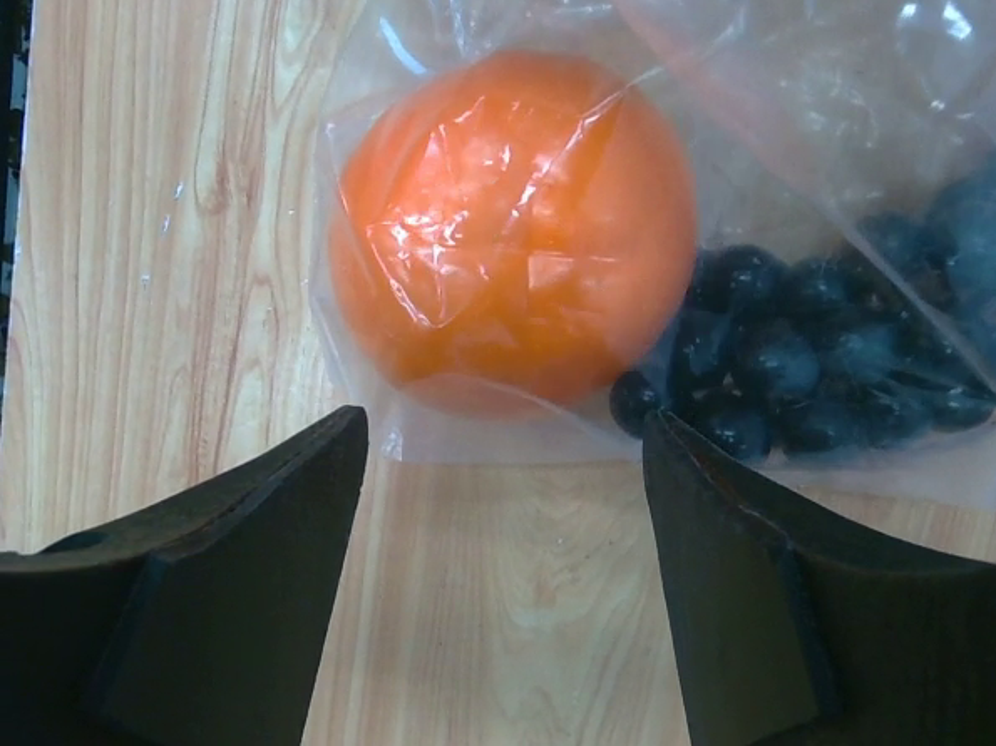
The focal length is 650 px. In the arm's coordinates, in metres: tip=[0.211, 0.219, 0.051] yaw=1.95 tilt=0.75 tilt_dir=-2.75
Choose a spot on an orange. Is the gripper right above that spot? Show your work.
Orange: at (511, 245)
Spot straight below the gripper: (504, 418)
Gap right in the picture ≈ 0.002 m
Gap up in the picture ≈ 0.041 m
Picture right, in the arm's axes = (cos(yaw), sin(yaw)) = (cos(1.95), sin(1.95)) = (-0.370, 0.929)
Picture up, in the arm's axes = (-sin(yaw), cos(yaw)) = (-0.929, -0.370)
Move = gap right * picture right + gap up * picture up = 0.002 * (-0.370, 0.929) + 0.041 * (-0.929, -0.370) = (-0.039, -0.013) m
New position = tip + move = (0.211, 0.219) + (-0.039, -0.013) = (0.172, 0.206) m
Length of the move = sqrt((-0.039)^2 + (-0.013)^2) = 0.041 m
Lined up (within 0.02 m)? 0.041 >= 0.02, so no
